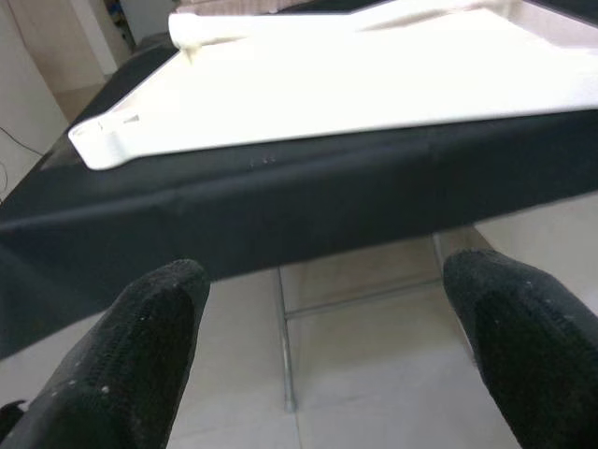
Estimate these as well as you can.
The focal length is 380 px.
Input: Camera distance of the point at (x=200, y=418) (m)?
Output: 0.851 m.
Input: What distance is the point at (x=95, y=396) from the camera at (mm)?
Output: 57 mm.
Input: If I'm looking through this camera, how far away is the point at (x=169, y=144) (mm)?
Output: 314 mm.
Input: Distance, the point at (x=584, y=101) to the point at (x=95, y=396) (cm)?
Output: 35.1 cm.
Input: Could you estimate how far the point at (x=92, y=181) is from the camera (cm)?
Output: 29.5 cm.
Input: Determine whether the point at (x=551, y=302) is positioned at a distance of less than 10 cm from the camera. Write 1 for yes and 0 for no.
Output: 1
